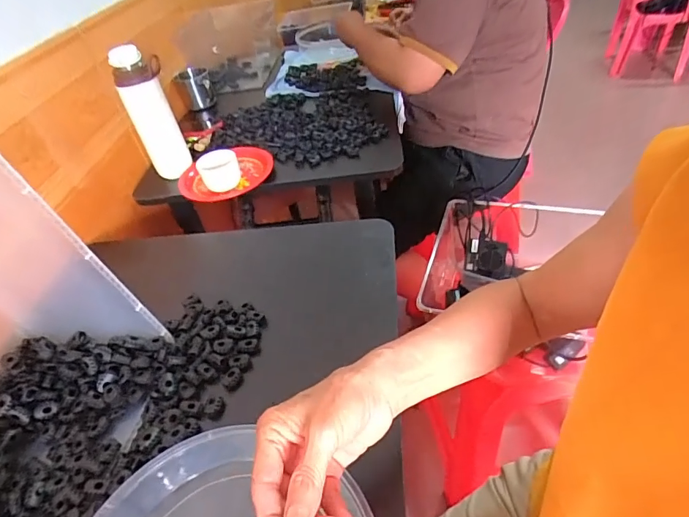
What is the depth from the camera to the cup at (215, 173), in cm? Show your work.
Edge pixels: (195, 168), (240, 169)
True span parallel to the image plane: about 7.9 cm
Span in the image = sqrt((240 - 195)^2 + (169 - 168)^2) = 45 px
Focal length: about 430 px
Distance from the camera = focal length * true span / span in the image = 430 * 7.9 / 45 = 75.5 cm
